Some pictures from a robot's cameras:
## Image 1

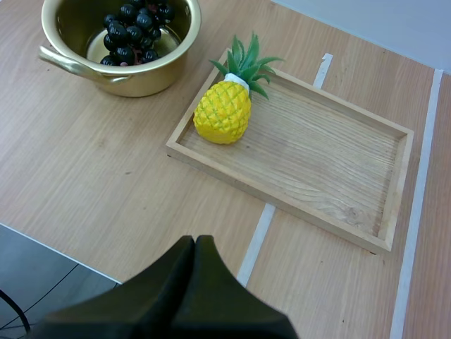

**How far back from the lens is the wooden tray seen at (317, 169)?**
Around 32.4cm.

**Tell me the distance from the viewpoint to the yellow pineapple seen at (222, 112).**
Around 27.1cm.

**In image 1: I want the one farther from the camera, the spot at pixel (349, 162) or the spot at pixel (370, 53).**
The spot at pixel (370, 53).

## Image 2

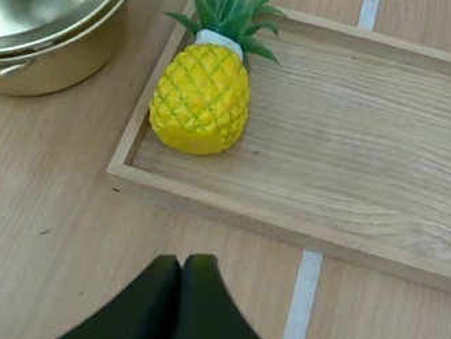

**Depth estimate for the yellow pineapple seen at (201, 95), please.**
Around 29.2cm.

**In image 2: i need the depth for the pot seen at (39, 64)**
Around 31.9cm.

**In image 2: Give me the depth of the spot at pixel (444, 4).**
Around 40.8cm.

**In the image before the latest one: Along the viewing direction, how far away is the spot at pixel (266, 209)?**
Around 30.8cm.

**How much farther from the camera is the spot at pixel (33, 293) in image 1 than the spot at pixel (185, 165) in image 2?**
49.1cm.

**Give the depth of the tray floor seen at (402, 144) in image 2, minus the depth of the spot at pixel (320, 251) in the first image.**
4.7cm.

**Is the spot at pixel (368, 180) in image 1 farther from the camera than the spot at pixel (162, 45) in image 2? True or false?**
False.

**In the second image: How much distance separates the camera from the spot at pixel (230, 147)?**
Around 34.3cm.

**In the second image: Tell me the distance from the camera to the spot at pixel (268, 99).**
Around 35.9cm.

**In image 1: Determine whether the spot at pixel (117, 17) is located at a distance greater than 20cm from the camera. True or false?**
True.

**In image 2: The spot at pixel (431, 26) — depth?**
Around 39.8cm.

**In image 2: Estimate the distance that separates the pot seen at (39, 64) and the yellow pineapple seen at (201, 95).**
Around 10.6cm.

